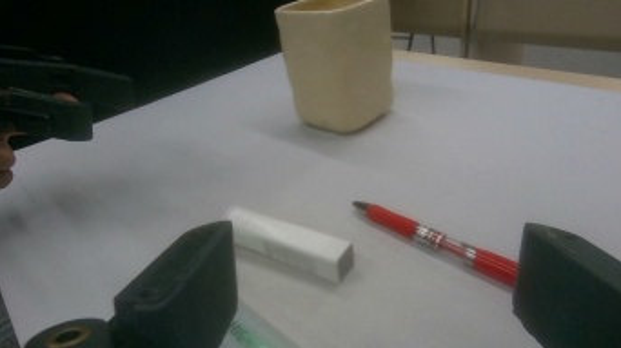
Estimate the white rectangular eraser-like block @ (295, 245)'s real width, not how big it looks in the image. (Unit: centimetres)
2.5 cm
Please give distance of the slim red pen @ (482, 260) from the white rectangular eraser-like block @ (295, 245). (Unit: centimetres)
10.8 cm
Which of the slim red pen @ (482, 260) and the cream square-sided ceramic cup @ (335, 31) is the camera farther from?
the cream square-sided ceramic cup
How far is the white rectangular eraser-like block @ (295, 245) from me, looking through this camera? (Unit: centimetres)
23.7 cm
